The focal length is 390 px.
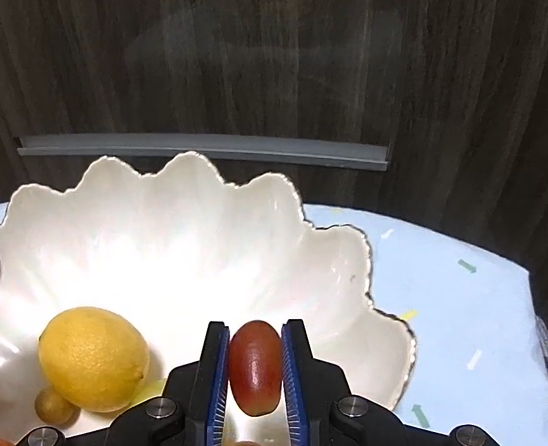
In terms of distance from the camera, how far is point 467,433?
0.202 ft

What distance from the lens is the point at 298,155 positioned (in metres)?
0.498

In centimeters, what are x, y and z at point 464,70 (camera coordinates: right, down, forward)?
(22.2, -17.6, 39.0)

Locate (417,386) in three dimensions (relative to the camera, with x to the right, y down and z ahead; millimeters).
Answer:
(85, 94, 203)

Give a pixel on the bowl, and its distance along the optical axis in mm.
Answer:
(154,224), 256 mm

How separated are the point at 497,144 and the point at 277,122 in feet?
0.957

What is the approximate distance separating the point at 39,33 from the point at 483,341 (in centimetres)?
59.2

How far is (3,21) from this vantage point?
1.312 ft

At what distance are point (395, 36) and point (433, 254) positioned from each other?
255 mm

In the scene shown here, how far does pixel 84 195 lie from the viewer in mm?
249

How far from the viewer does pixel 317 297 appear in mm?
207

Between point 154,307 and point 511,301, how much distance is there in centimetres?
24.1

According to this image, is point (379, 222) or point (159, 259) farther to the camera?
point (379, 222)

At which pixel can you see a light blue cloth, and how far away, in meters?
(469, 300), 0.236 meters

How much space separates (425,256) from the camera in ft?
0.881

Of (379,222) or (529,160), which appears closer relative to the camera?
(379,222)

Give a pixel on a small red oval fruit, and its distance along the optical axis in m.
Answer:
[253, 367], 0.101 m

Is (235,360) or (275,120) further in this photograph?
(275,120)

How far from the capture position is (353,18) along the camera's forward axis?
0.376 meters

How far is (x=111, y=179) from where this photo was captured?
252 millimetres
